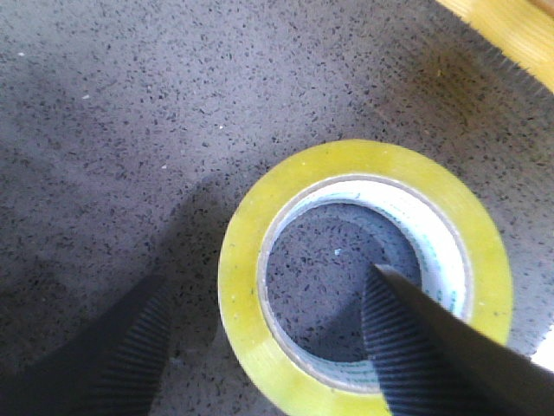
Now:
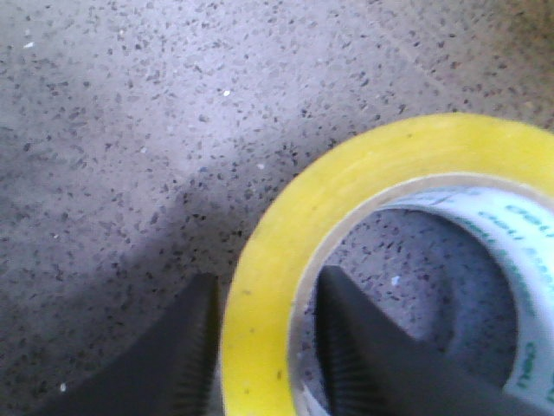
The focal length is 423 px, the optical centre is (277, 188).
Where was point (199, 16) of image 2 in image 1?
[202, 76]
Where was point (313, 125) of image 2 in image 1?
[280, 147]
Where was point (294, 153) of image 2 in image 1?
[268, 167]
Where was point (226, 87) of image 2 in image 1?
[220, 123]
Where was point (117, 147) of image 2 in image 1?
[147, 165]
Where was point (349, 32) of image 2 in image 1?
[303, 85]
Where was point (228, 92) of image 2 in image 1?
[222, 126]
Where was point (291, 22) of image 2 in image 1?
[264, 79]
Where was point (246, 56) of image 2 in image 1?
[234, 102]
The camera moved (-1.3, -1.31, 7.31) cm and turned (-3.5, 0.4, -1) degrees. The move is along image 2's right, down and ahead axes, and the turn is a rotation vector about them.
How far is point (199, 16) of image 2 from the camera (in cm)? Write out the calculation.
In image 1: (202, 76)
Lens distortion: small
With the camera's turn undone = (202, 76) rotated by (3.5, -0.4, 1) degrees = (200, 46)
Disparity in y = 46 - 16 = 30 px
Pixels from centre = 46 - 188 = -142 px
Depth = (focal length · move down - pixels from centre · move ahead) / disparity = (423 · (-1.31) - (-142) · 7.31) / 30 = (-554.13 - (-1038.02)) / 30 = 483.89 / 30 = 16.1 cm
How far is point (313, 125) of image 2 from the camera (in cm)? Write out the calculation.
In image 1: (280, 147)
Lens distortion: small
With the camera's turn undone = (280, 147) rotated by (3.5, -0.4, 1) degrees = (278, 121)
Disparity in x = 278 - 313 = -35 px
Pixels from centre = 278 - 277 = 1 px
Depth = (focal length · move right - pixels from centre · move ahead) / disparity = (423 · (-1.3) - 1 · 7.31) / (-35) = (-549.9 - 7.31) / (-35) = -557.21 / (-35) = 15.9 cm
